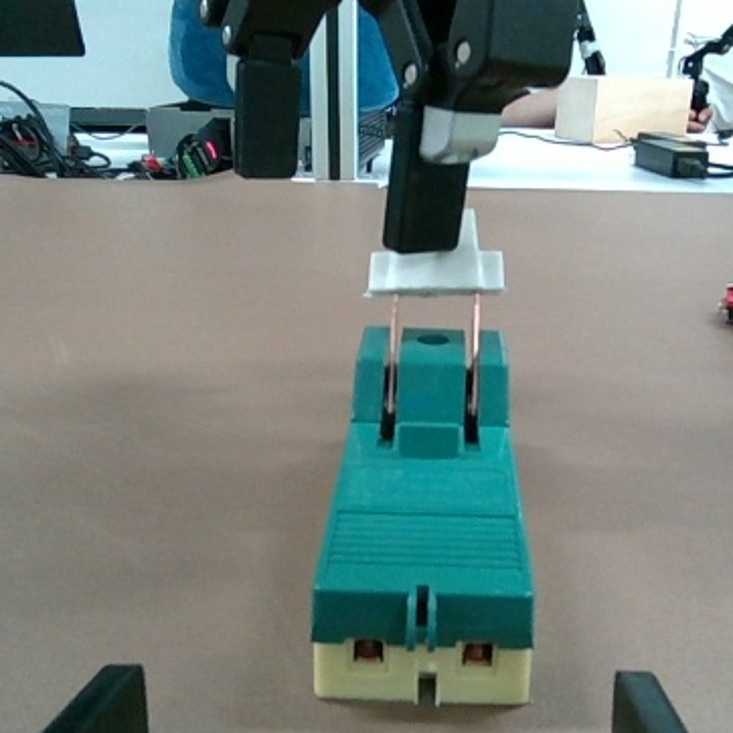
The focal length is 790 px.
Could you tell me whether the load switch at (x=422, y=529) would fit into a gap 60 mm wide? yep
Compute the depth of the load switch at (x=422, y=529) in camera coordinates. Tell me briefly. The load switch at (x=422, y=529) has a depth from the camera of 0.17 m.
